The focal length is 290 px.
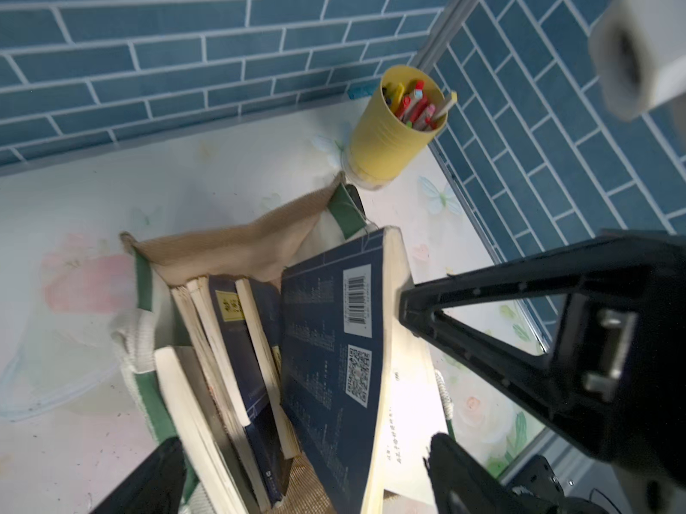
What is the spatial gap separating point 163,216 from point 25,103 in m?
0.190

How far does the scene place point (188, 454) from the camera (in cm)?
17.5

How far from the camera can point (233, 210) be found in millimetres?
452

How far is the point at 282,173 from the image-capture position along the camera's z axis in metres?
0.510

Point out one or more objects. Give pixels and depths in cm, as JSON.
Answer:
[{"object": "yellow pen cup", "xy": [389, 133], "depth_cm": 44.1}]

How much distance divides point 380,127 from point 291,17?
0.196 meters

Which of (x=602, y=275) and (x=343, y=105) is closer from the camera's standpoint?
(x=602, y=275)

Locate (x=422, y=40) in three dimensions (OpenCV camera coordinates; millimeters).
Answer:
(164, -429, 655)

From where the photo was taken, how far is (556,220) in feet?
1.898

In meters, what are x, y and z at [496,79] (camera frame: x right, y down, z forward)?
(0.278, -0.305, 0.583)

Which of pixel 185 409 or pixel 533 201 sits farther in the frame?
pixel 533 201

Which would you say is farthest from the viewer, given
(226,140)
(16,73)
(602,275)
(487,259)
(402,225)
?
(487,259)

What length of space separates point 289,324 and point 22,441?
1.091ft

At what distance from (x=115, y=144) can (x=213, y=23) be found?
0.736 feet

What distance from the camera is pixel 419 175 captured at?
0.648 metres

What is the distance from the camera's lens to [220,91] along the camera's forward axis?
459 millimetres

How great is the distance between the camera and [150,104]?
405 mm

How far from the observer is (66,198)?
0.364 metres
